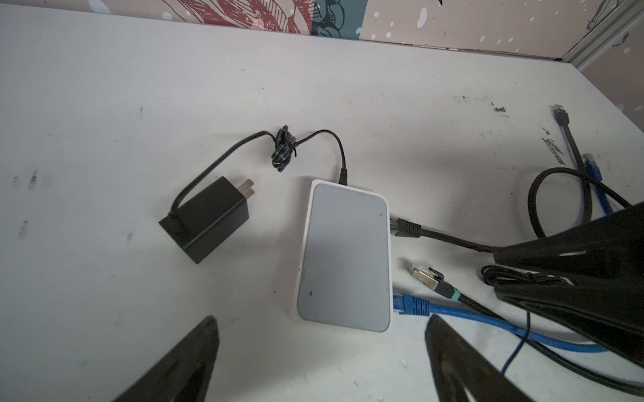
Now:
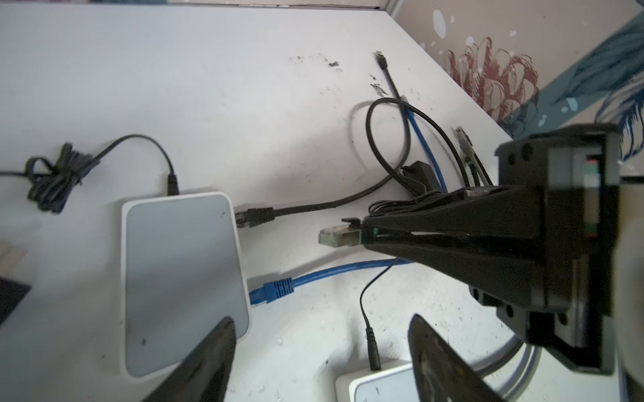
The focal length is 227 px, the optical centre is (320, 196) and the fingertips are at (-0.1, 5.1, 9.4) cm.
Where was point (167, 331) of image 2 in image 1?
[327, 294]
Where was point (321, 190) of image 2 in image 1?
[468, 230]
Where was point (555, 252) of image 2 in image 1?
out of view
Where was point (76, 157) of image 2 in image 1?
[290, 136]
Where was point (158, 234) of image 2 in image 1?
[333, 212]
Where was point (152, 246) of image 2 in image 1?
[328, 219]
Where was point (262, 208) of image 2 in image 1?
[412, 223]
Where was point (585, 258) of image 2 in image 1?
out of view
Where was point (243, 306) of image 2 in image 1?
[387, 304]
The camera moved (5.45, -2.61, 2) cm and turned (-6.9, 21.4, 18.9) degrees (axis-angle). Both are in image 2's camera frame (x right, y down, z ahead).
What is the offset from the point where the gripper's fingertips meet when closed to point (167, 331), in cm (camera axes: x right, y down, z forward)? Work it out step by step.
In image 1: (327, 294)
Lens distortion: small
With the camera's turn undone = (327, 294) rotated by (6.9, -21.4, -18.9) degrees = (270, 272)
Parallax in x = 270 - 167 = 103 px
Pixels from centre = 270 - 320 = -50 px
Depth = (focal length × move right - pixels from centre × move ahead) / parallax = (227 × 5.45 - (-50) × 2) / 103 = (1237.15 - (-100)) / 103 = 1337.15 / 103 = 13.0 cm
Right of the camera ≈ -8.8 cm
Down from the camera ≈ 7.3 cm
Offset = (right, down, depth) - fingertips = (-8.8, 7.3, 13.0) - (-0.1, 5.1, 9.4) = (-8.7, 2.2, 3.6) cm
Is that point where the fingertips would close? no
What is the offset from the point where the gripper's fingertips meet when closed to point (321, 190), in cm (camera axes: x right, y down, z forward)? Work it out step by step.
In image 1: (468, 230)
Lens distortion: small
With the camera's turn undone = (468, 230) rotated by (6.9, -21.4, -18.9) degrees = (367, 170)
Parallax in x = 367 - 321 = 46 px
Pixels from centre = 367 - 320 = 47 px
Depth = (focal length × move right - pixels from centre × move ahead) / parallax = (227 × 5.45 - 47 × 2) / 46 = (1237.15 - 94) / 46 = 1143.15 / 46 = 24.9 cm
Right of the camera = (x - centre x) × depth / focal length = (321 - 320) × 24.9 / 227 = 0.1 cm
Down from the camera = (y - centre y) × depth / focal length = (190 - 196) × 24.9 / 227 = -0.7 cm
Offset = (right, down, depth) - fingertips = (0.1, -0.7, 24.9) - (-0.1, 5.1, 9.4) = (0.2, -5.8, 15.5) cm
Is that point where the fingertips would close? no
